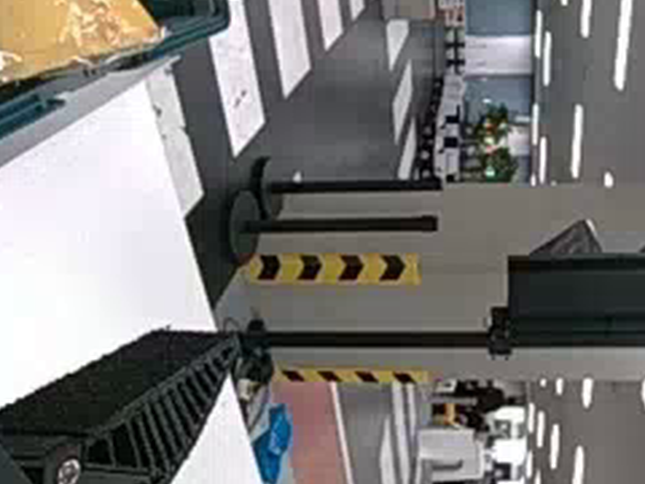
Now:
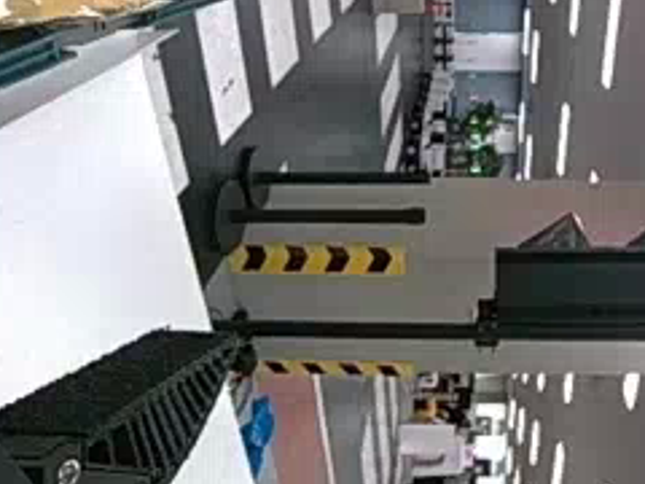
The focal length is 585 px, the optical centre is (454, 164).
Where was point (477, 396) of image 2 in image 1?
[496, 399]
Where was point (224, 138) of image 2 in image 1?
[237, 149]
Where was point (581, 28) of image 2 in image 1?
[593, 29]
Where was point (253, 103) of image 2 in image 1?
[266, 113]
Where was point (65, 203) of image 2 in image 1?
[71, 232]
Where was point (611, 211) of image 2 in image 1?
[625, 214]
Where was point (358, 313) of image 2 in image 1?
[373, 321]
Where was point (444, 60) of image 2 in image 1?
[456, 64]
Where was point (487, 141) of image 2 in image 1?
[501, 144]
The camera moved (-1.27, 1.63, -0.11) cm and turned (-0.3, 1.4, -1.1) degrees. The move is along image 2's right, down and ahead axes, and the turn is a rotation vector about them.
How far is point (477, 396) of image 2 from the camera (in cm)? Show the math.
In image 1: (496, 399)
Lens distortion: small
With the camera's turn undone = (496, 399) rotated by (0.3, -1.4, 1.1) degrees = (477, 396)
Parallax in x = 477 − 477 = 0 px, too small to triangulate
Estimated depth ≈ 1032.0 cm
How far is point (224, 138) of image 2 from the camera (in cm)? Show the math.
In image 1: (237, 149)
Lens distortion: small
With the camera's turn undone = (237, 149) rotated by (0.3, -1.4, 1.1) degrees = (221, 141)
Parallax in x = 221 − 224 = -3 px, too small to triangulate
Estimated depth ≈ 257.3 cm
